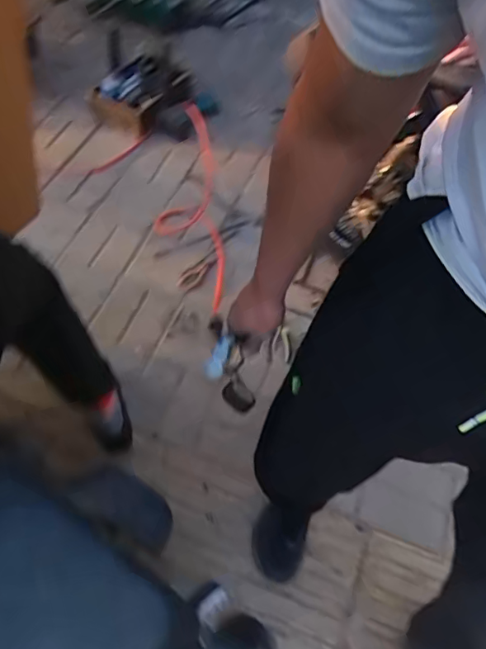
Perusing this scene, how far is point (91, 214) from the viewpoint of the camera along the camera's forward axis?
4.804 feet

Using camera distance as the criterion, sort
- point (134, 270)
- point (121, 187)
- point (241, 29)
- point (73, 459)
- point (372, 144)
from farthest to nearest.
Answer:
point (241, 29)
point (121, 187)
point (134, 270)
point (73, 459)
point (372, 144)

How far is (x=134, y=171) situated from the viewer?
157.0 centimetres

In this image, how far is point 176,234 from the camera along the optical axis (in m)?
1.487

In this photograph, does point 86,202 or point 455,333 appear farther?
point 86,202

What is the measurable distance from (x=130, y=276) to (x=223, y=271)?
268 mm

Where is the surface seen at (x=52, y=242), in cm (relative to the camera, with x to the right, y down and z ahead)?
(-51.9, -22.4, 141.3)

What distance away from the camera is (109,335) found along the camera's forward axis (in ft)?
4.240

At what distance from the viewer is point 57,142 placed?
1.561 metres

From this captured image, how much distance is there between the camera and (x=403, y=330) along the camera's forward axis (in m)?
0.530

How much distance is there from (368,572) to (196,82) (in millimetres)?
1532

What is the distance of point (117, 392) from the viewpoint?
1.057 meters

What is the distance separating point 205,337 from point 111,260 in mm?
339

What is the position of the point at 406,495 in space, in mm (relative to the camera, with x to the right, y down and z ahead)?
(346, 362, 1134)

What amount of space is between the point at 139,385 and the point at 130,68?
107.7 cm

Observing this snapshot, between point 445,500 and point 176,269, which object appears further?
point 176,269

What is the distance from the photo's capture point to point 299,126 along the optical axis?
42.9 centimetres

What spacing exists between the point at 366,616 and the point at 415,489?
27.1 centimetres

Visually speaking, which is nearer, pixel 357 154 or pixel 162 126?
pixel 357 154

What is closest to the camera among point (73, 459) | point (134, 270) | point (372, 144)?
point (372, 144)

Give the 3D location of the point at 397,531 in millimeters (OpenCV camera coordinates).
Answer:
(326, 439, 1130)

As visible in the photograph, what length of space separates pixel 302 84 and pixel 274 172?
0.099 meters

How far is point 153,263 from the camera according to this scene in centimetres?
142.2
